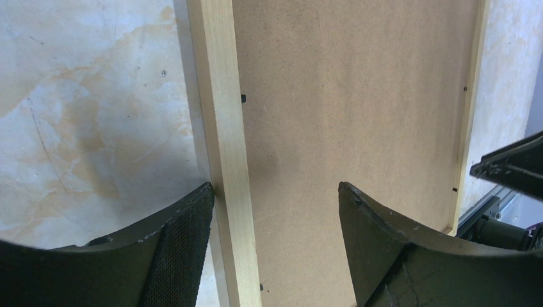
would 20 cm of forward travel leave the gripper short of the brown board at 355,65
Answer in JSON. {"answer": false}
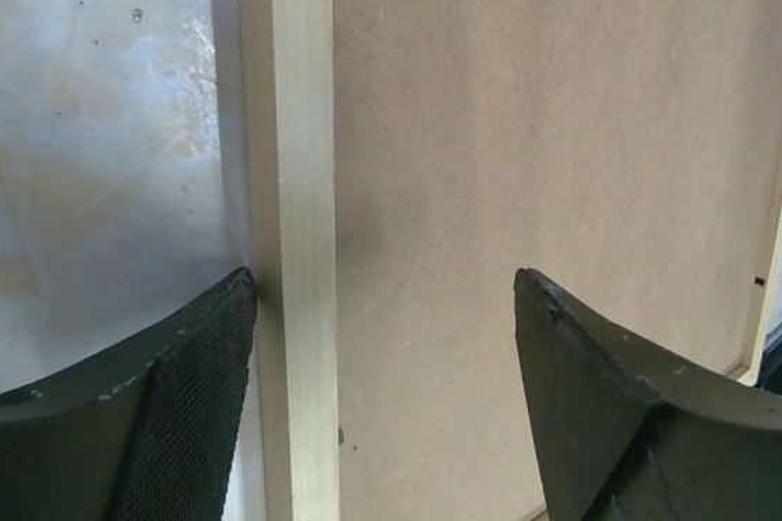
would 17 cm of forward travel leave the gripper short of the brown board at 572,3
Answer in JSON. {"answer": false}
